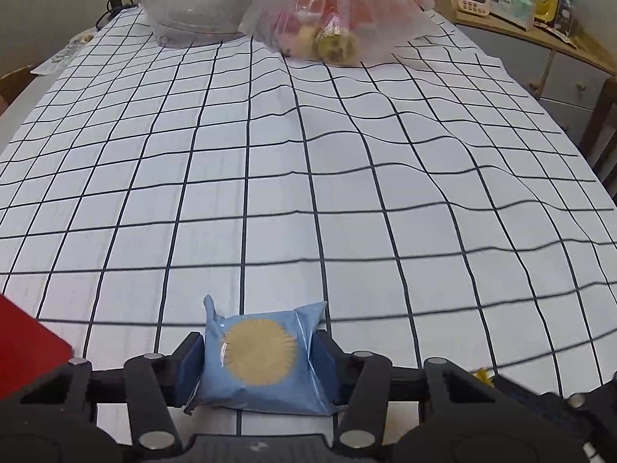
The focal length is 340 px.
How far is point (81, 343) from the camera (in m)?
0.185
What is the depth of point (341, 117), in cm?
27.8
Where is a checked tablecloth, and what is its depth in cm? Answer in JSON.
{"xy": [261, 181], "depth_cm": 24.4}
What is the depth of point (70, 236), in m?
0.235
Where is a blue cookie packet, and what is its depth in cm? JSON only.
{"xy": [261, 364], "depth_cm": 14.2}
